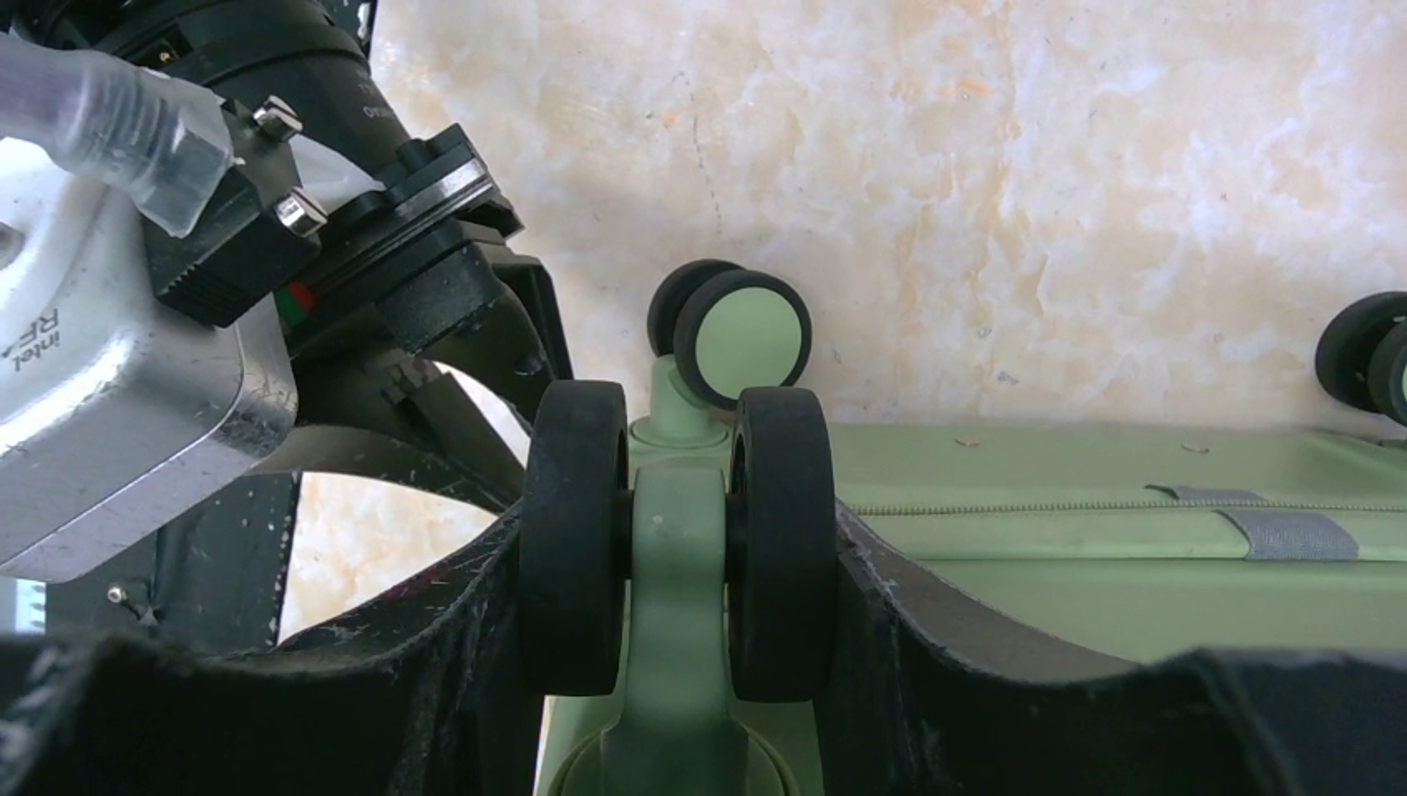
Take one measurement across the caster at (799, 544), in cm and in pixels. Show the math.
Actual size ≈ 1.4 cm
Edges: (743, 543), (834, 546)
Apparent size = √((834 - 743)² + (546 - 543)²) = 91 px
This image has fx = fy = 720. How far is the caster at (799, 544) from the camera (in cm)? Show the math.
Distance from the camera = focal length · actual size / apparent size = 720 · 1.4 / 91 = 11.1 cm
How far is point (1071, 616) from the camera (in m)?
0.18
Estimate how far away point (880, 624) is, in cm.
8.0
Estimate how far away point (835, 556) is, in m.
0.10
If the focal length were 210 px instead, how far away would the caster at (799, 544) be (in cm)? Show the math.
Distance from the camera = focal length · actual size / apparent size = 210 · 1.4 / 91 = 3.2 cm
